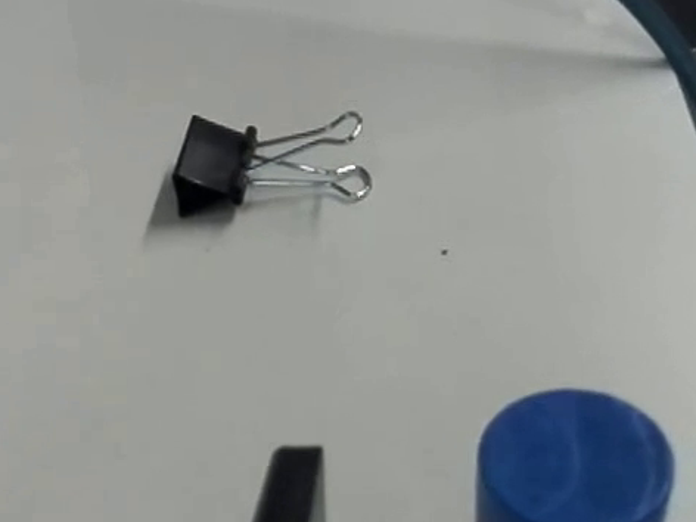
Operator: Along the viewing direction, how far away is the binder clip?
Robot: In this image, the depth of the binder clip is roughly 12.9 inches.
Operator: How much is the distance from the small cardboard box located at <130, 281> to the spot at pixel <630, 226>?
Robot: I can't tell, because I don't see any small cardboard box.
